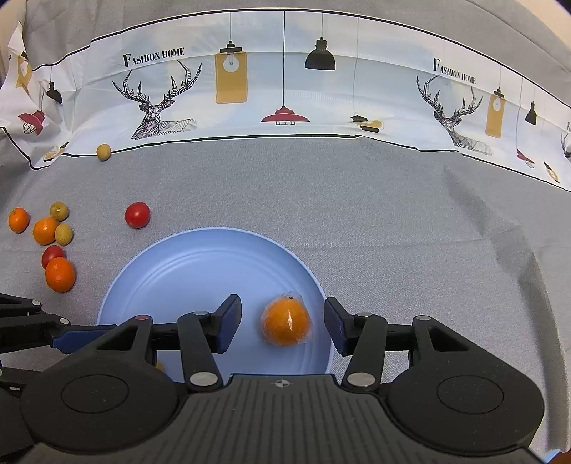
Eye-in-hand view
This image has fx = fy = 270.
how wide would u say the wrapped orange is
A: 0.06 m B: 0.04 m
-> B
How far is the blue plate near (199, 264) away from the wrapped orange near (285, 320)?
A: 0.20 m B: 0.11 m C: 0.37 m
-> B
please estimate depth for the wrapped orange
A: 0.19 m B: 0.35 m C: 0.64 m D: 1.17 m
-> A
